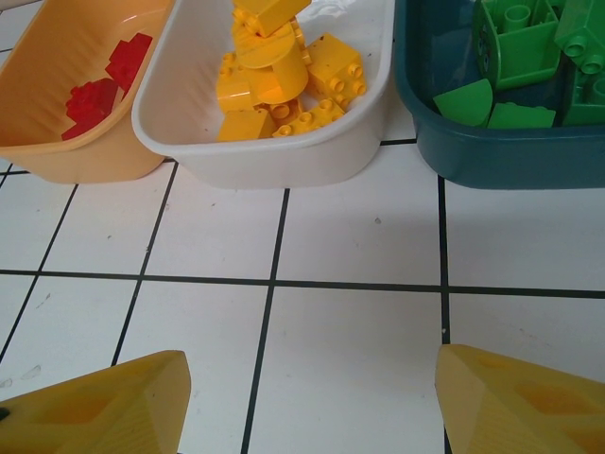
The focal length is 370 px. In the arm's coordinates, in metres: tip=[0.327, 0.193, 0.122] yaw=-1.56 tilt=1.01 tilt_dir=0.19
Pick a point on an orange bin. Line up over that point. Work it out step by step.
Orange bin: at (70, 40)
Where the gripper would land: (373, 405)
Gap right in the picture: about -0.255 m
Gap up in the picture: about 0.334 m
Picture right, in the arm's axes = (cos(yaw), sin(yaw)) = (cos(-1.56), sin(-1.56)) = (0.011, -1.000)
Picture up, in the arm's axes = (-sin(yaw), cos(yaw)) = (1.000, 0.011)
Move = gap right * picture right + gap up * picture up = -0.255 * (0.011, -1.000) + 0.334 * (1.000, 0.011) = (0.331, 0.259) m
New position = tip + move = (0.327, 0.193) + (0.331, 0.259) = (0.658, 0.452) m
Distance to move = sqrt(0.331^2 + 0.259^2) = 0.420 m
Lined up already (within 0.02 m)? 0.420 >= 0.02, so no
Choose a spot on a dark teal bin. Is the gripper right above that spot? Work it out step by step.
Dark teal bin: at (555, 158)
Where the gripper would land: (373, 405)
Gap right in the picture: about 0.098 m
Gap up in the picture: about 0.091 m
Picture right, in the arm's axes = (cos(yaw), sin(yaw)) = (cos(-1.56), sin(-1.56)) = (0.011, -1.000)
Picture up, in the arm's axes = (-sin(yaw), cos(yaw)) = (1.000, 0.011)
Move = gap right * picture right + gap up * picture up = 0.098 * (0.011, -1.000) + 0.091 * (1.000, 0.011) = (0.092, -0.097) m
New position = tip + move = (0.327, 0.193) + (0.092, -0.097) = (0.419, 0.096) m
Distance to move = sqrt(0.092^2 + (-0.097)^2) = 0.134 m
Lined up (within 0.02 m)? 0.134 >= 0.02, so no
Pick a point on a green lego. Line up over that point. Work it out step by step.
Green lego: at (517, 52)
Where the gripper would land: (373, 405)
Gap right in the picture: about 0.106 m
Gap up in the picture: about 0.172 m
Picture right, in the arm's axes = (cos(yaw), sin(yaw)) = (cos(-1.56), sin(-1.56)) = (0.011, -1.000)
Picture up, in the arm's axes = (-sin(yaw), cos(yaw)) = (1.000, 0.011)
Move = gap right * picture right + gap up * picture up = 0.106 * (0.011, -1.000) + 0.172 * (1.000, 0.011) = (0.173, -0.104) m
New position = tip + move = (0.327, 0.193) + (0.173, -0.104) = (0.500, 0.089) m
Distance to move = sqrt(0.173^2 + (-0.104)^2) = 0.202 m
Lined up already (within 0.02 m)? 0.202 >= 0.02, so no
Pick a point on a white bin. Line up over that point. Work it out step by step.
White bin: at (177, 115)
Where the gripper would land: (373, 405)
Gap right in the picture: about -0.116 m
Gap up in the picture: about 0.193 m
Picture right, in the arm's axes = (cos(yaw), sin(yaw)) = (cos(-1.56), sin(-1.56)) = (0.011, -1.000)
Picture up, in the arm's axes = (-sin(yaw), cos(yaw)) = (1.000, 0.011)
Move = gap right * picture right + gap up * picture up = -0.116 * (0.011, -1.000) + 0.193 * (1.000, 0.011) = (0.192, 0.118) m
New position = tip + move = (0.327, 0.193) + (0.192, 0.118) = (0.519, 0.311) m
Distance to move = sqrt(0.192^2 + 0.118^2) = 0.225 m
Lined up already (within 0.02 m)? 0.225 >= 0.02, so no
